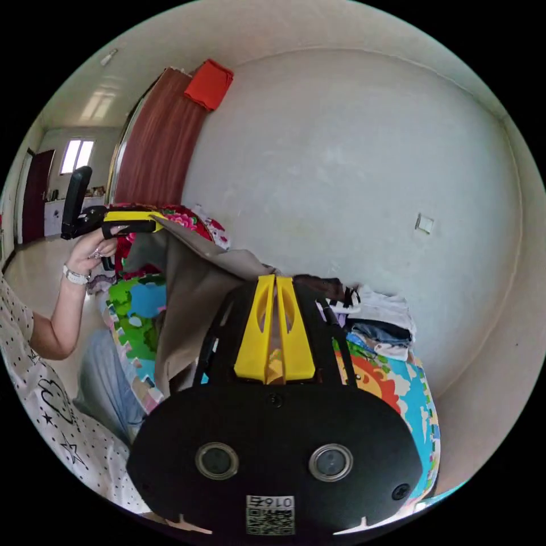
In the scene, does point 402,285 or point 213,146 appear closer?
point 402,285

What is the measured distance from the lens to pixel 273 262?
1.11m

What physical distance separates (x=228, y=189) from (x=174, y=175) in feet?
2.07

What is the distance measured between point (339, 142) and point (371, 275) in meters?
0.84

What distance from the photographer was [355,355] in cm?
56.4

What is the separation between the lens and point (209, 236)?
3.345ft

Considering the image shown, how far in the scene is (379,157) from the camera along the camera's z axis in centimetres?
65.4

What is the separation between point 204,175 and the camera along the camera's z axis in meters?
1.21

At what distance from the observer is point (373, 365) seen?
516 millimetres

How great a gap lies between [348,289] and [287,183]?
29.80 inches

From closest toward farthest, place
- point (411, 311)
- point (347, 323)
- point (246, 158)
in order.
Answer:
point (347, 323)
point (411, 311)
point (246, 158)

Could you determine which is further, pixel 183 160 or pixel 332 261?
pixel 183 160

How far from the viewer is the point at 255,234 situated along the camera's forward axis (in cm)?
112.0

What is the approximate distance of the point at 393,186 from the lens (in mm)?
669

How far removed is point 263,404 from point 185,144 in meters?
1.86

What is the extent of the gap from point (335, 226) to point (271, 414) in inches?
38.36

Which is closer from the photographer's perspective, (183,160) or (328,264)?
(328,264)

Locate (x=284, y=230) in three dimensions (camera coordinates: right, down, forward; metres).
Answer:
(0.068, -0.309, 1.020)

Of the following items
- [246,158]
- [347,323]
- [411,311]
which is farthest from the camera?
[246,158]

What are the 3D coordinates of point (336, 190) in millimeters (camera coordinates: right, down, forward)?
(365, -514, 821)

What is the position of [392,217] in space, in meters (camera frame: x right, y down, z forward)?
(0.662, -0.338, 0.721)

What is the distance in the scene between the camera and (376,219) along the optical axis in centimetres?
76.3

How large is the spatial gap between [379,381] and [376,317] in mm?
271
